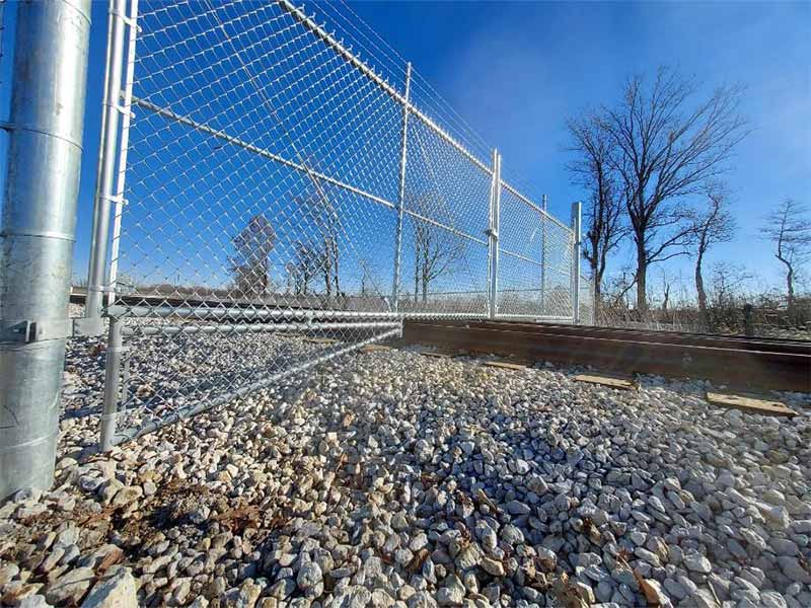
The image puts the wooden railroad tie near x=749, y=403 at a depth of 1062 millimetres.
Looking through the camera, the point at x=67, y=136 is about 721 millimetres away.
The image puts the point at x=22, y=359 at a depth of 696 millimetres.
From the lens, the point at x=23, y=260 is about 693 millimetres away.
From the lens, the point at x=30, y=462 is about 714 millimetres away.
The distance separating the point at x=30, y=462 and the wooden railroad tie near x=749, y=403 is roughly 1541 millimetres.
